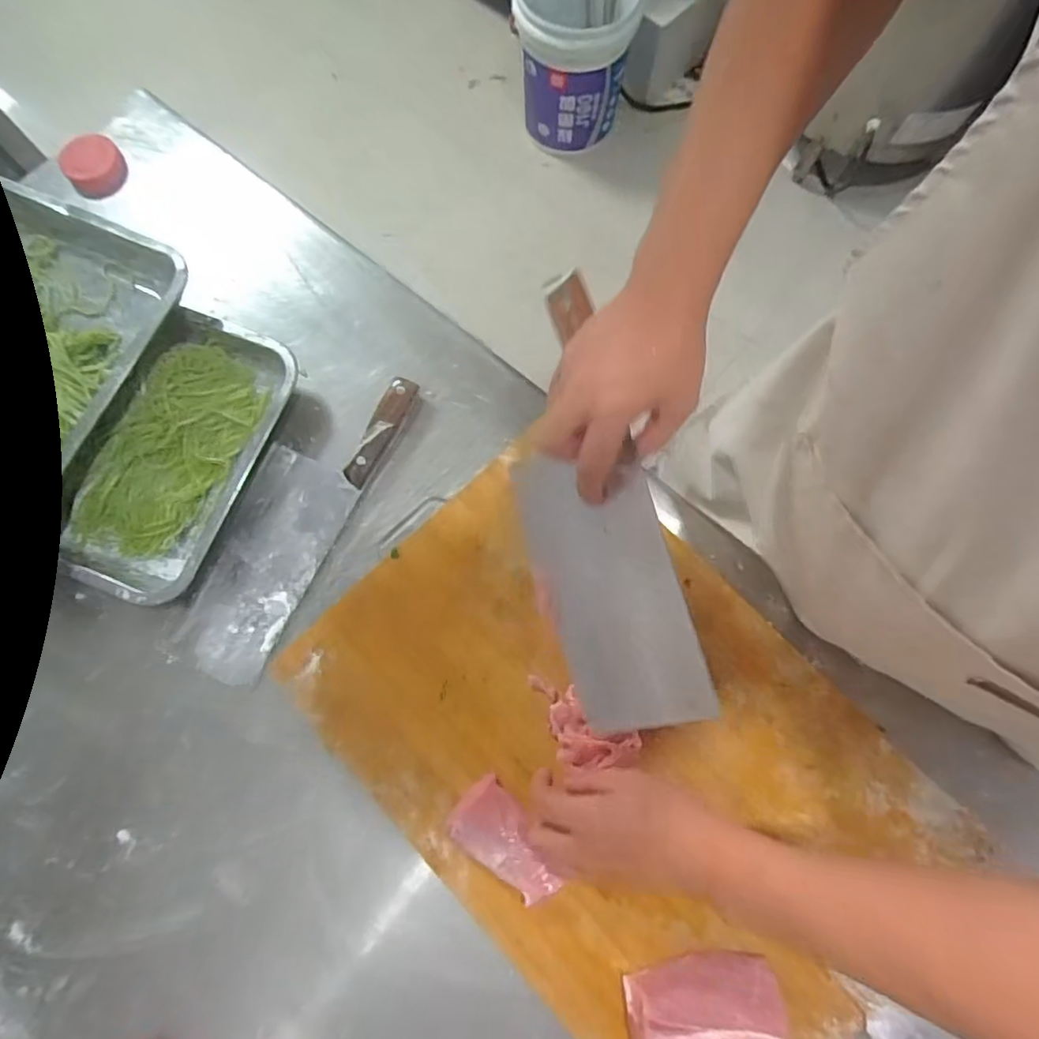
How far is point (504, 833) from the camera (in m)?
0.499
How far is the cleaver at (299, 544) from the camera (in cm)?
60.6
